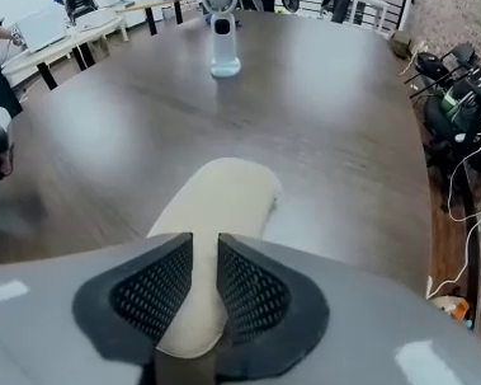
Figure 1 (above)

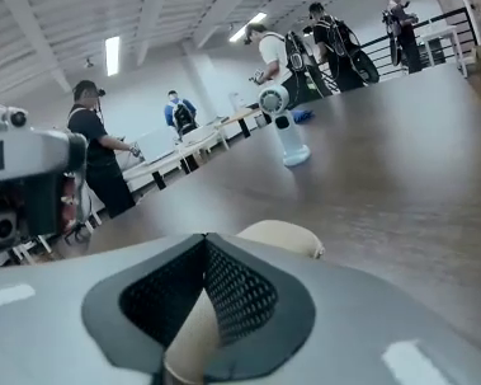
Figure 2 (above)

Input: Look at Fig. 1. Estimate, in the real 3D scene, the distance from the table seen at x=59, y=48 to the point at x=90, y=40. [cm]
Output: The table seen at x=59, y=48 and the point at x=90, y=40 are 20.2 cm apart.
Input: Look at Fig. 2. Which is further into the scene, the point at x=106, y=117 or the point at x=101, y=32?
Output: Between the point at x=101, y=32 and the point at x=106, y=117, the one that lies farther from the camera is the point at x=106, y=117.
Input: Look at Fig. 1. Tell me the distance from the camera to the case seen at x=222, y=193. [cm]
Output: From the look of it, the case seen at x=222, y=193 is 14.0 cm from the camera.
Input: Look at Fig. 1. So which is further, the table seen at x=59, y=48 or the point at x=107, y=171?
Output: Measured from the camera, the farther of the table seen at x=59, y=48 and the point at x=107, y=171 is the table seen at x=59, y=48.
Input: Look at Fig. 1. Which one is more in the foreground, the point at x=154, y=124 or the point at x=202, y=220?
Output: Between the point at x=154, y=124 and the point at x=202, y=220, the one closer to the camera is the point at x=202, y=220.
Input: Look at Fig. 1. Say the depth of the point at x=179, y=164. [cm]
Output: From the look of it, the point at x=179, y=164 is 22.8 cm from the camera.
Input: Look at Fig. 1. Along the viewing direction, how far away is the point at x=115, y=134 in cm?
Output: The distance between the lens and the point at x=115, y=134 is 24.8 cm.
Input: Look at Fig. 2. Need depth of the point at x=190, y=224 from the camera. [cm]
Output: From the look of it, the point at x=190, y=224 is 38.4 cm from the camera.
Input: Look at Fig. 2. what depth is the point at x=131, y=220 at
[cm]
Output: The point at x=131, y=220 sits 51.9 cm from the camera.
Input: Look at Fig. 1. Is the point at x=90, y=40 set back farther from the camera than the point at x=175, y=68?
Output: Yes
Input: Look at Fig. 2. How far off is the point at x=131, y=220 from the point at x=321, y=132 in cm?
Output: The point at x=131, y=220 lies at a distance from the point at x=321, y=132 of about 60.2 cm.
